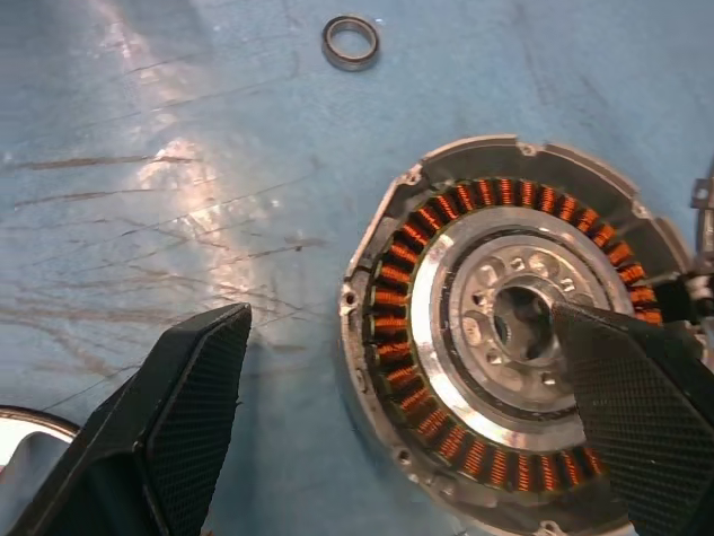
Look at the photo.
I'd like the distance from the camera to the spot at pixel (292,390). Answer in a sentence. The spot at pixel (292,390) is at a depth of 11.4 cm.
Need the farther of the spot at pixel (280,194) and the spot at pixel (200,393) from the camera. Answer in a sentence. Between the spot at pixel (280,194) and the spot at pixel (200,393), the greater distance from the camera belongs to the spot at pixel (280,194).
Please give distance of the spot at pixel (94,52) from the spot at pixel (200,393). Answer in a sentence. In the real scene, the spot at pixel (94,52) and the spot at pixel (200,393) are separated by 11.7 cm, point to point.
I want to know how far the spot at pixel (25,95) is from the camera. Answer in a sentence. Along the camera's viewing axis, the spot at pixel (25,95) is 12.3 cm out.
Estimate depth: the spot at pixel (94,52). Answer in a sentence. The camera sees the spot at pixel (94,52) at a depth of 13.1 cm.
From where this photo was taken, how far away is the spot at pixel (337,99)? Answer in a sentence. From the viewpoint of this photo, the spot at pixel (337,99) is 14.3 cm away.
So how far away from us is the spot at pixel (564,61) in this picture? Answer in a sentence. The camera sees the spot at pixel (564,61) at a depth of 17.3 cm.
